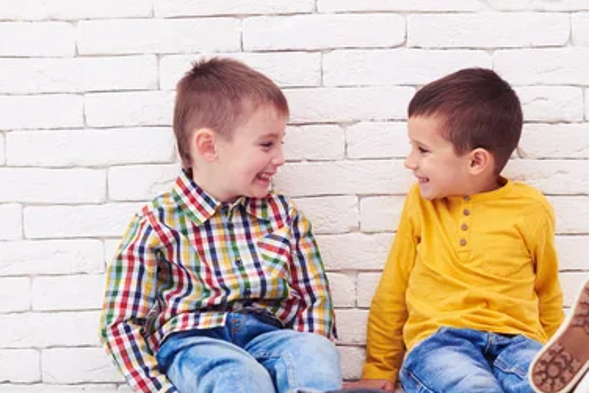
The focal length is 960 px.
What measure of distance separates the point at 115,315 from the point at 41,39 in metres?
0.70

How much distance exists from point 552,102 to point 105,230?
1137 millimetres

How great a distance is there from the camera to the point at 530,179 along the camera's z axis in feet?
7.60

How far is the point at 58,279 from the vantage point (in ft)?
7.84

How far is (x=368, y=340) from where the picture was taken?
7.63 feet

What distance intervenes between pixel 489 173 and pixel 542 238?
195 mm

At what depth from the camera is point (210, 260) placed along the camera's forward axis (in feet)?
7.28

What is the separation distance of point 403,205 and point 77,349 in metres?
0.89

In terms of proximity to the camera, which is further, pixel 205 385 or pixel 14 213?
pixel 14 213

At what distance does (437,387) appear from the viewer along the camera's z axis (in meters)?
1.97

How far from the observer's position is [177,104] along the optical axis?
223cm

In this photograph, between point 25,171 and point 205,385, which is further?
point 25,171

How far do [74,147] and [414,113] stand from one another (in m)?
0.84

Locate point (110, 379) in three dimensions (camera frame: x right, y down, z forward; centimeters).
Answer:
(-46, 46, 240)

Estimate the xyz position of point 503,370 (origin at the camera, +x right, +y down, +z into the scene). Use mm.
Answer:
(448, 373, 2031)

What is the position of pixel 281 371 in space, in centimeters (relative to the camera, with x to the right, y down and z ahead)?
(-3, 38, 206)

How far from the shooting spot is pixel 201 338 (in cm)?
214

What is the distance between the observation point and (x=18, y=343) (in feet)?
7.90

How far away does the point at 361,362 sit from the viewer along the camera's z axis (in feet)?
7.85

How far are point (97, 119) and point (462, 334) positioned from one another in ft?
3.33
